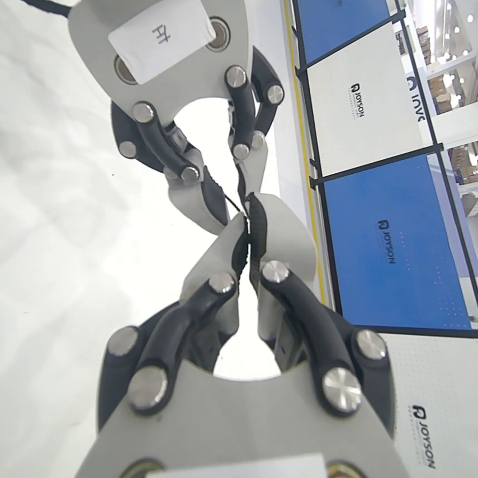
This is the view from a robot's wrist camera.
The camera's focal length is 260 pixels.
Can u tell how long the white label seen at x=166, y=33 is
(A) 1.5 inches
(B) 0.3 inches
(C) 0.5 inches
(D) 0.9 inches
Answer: A
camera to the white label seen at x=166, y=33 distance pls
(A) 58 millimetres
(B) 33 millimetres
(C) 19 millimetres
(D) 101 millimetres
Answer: D
